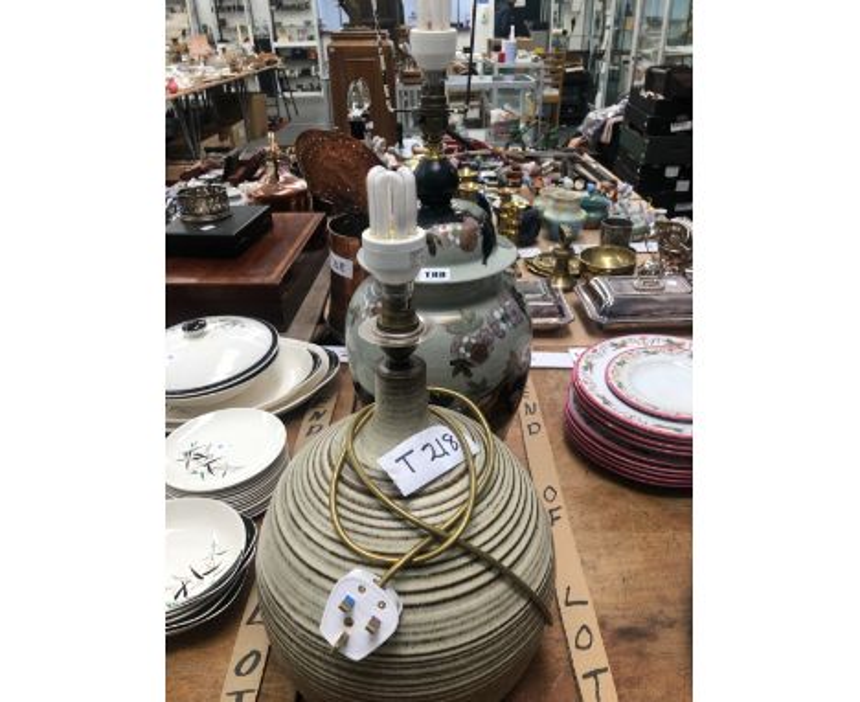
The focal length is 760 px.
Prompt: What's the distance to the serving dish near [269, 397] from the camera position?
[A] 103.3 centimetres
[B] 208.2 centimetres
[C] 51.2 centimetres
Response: [A]

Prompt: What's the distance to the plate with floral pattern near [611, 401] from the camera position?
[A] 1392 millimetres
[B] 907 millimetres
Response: [B]

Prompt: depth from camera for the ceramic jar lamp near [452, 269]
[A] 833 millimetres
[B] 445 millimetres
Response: [A]

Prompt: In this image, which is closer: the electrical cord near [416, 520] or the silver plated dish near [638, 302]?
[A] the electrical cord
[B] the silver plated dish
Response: [A]

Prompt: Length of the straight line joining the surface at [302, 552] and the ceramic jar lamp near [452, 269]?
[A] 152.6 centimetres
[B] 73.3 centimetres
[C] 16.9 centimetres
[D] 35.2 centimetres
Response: [D]

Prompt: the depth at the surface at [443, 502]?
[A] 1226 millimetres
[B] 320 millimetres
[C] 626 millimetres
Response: [C]

